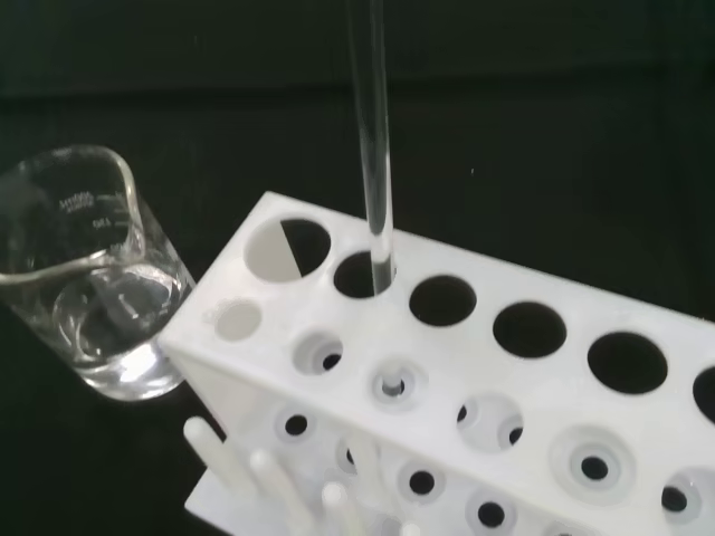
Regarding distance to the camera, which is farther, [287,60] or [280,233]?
[287,60]

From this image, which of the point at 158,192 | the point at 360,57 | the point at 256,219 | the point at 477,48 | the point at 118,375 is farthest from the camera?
the point at 477,48

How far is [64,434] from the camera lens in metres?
0.311

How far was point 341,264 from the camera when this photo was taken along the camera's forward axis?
234 mm

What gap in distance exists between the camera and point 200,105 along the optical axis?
1.435ft

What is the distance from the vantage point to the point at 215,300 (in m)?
0.231

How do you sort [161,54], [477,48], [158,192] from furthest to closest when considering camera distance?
[161,54], [477,48], [158,192]

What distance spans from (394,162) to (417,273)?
0.168 m

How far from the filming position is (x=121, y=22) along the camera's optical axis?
0.510m

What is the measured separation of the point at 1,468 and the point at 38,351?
0.060m

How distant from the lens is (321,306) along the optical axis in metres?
0.222

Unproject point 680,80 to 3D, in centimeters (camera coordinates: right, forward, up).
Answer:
(17.7, 38.2, 10.5)

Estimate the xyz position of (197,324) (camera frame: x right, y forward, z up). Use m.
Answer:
(-0.054, 0.227, -0.018)

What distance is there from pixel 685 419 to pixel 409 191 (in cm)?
21.0

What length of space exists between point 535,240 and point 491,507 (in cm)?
13.3

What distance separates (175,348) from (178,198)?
0.604 ft

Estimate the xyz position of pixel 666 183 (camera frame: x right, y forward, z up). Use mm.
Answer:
(151, 341, 43)

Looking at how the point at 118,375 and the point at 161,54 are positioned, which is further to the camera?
the point at 161,54

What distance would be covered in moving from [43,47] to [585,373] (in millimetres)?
474

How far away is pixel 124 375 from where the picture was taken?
294 mm

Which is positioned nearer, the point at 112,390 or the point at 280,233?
the point at 280,233

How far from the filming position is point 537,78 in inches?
15.82

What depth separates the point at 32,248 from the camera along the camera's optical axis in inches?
11.29
